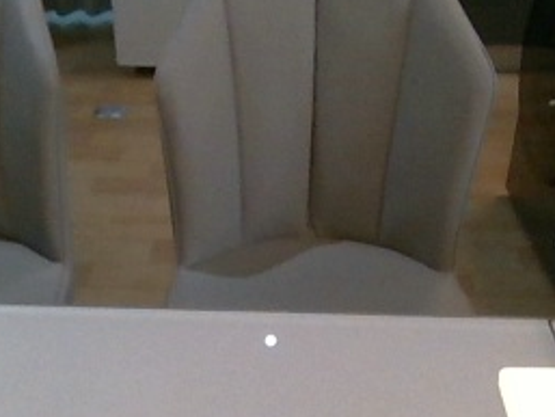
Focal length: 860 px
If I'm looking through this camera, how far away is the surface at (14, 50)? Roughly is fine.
121cm.

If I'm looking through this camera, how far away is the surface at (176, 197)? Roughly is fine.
128cm.

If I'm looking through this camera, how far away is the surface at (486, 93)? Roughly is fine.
119cm.

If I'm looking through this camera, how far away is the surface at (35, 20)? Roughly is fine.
121cm.

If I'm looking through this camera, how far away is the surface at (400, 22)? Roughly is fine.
123cm.

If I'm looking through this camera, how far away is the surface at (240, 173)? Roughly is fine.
133cm.

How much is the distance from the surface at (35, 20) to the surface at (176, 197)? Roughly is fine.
32cm.

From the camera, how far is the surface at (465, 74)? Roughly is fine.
119cm.

